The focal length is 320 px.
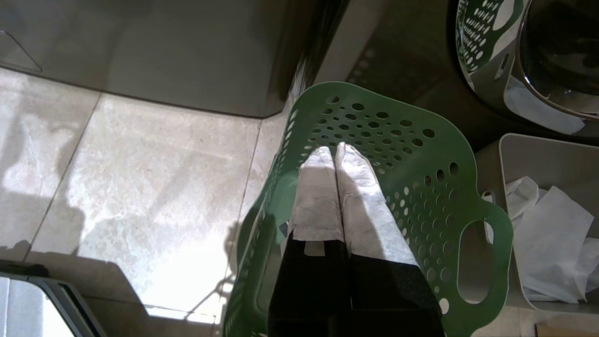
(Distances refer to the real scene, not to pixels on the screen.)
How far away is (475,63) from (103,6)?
505 mm

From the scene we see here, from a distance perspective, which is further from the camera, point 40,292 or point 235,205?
point 235,205

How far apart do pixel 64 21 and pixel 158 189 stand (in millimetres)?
318

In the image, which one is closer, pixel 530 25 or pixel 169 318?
pixel 530 25

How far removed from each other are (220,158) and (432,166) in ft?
1.43

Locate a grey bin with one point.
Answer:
(533, 142)

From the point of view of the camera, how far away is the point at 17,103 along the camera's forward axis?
0.62 m

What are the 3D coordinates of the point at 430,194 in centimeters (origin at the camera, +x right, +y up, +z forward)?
(19.7, -3.9, 47.0)

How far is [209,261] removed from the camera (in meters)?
0.63

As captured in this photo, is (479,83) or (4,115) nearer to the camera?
(479,83)

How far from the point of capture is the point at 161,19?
45.1 cm

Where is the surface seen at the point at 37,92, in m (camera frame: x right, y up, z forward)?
(-0.523, 0.152, 0.640)

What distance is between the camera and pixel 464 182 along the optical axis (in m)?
0.41

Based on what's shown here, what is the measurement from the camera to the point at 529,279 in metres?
0.55

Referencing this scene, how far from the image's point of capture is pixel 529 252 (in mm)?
552

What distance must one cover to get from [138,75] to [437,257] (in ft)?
1.93

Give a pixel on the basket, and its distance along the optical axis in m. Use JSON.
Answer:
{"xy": [425, 152], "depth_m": 0.466}

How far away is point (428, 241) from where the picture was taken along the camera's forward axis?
455 millimetres

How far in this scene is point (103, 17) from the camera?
1.496ft
